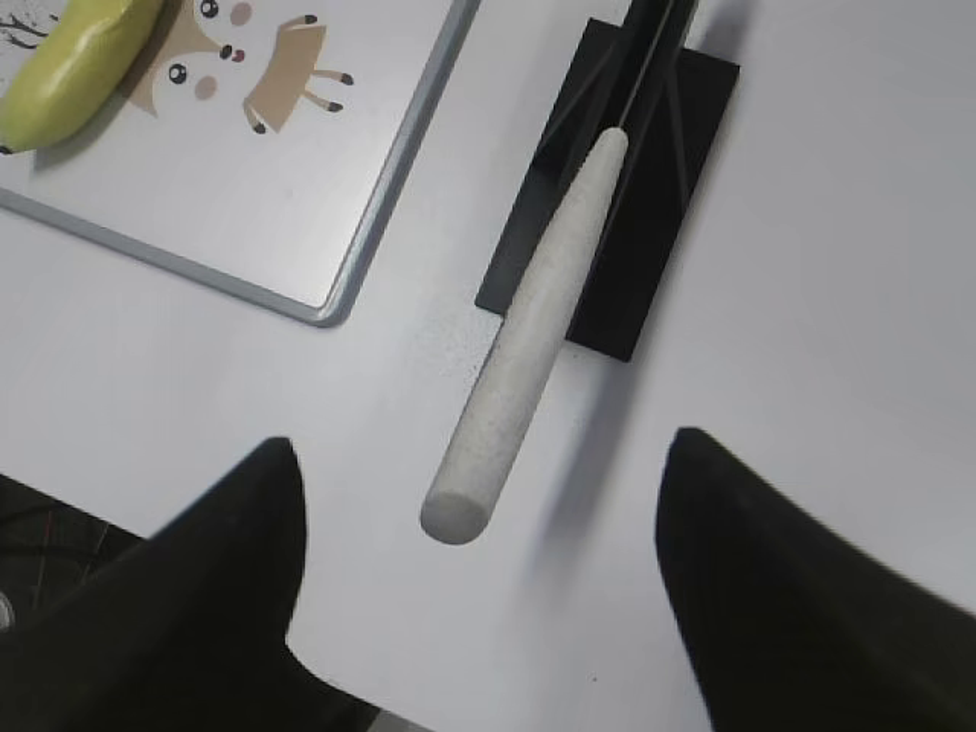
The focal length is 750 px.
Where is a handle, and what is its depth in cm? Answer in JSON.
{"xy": [490, 433], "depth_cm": 20.5}
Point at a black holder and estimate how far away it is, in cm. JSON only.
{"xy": [632, 72], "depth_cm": 24.3}
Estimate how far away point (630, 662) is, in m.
0.335
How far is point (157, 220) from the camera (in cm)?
37.3
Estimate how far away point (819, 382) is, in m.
0.345
